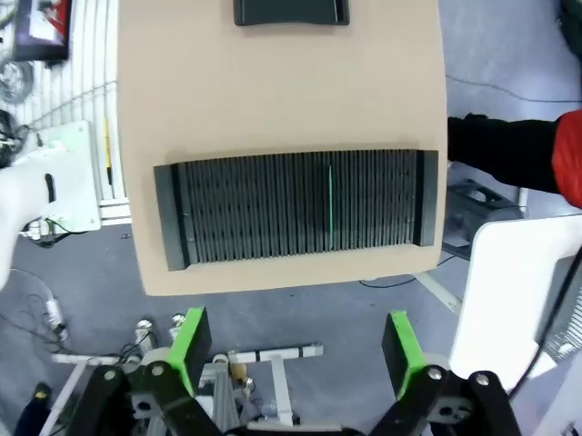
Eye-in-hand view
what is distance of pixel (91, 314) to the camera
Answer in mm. 1486mm
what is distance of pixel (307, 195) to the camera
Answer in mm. 545mm
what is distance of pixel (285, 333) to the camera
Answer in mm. 1656mm
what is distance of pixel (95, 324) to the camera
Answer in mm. 1502mm
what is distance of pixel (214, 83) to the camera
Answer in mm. 496mm
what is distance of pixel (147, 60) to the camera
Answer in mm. 468mm
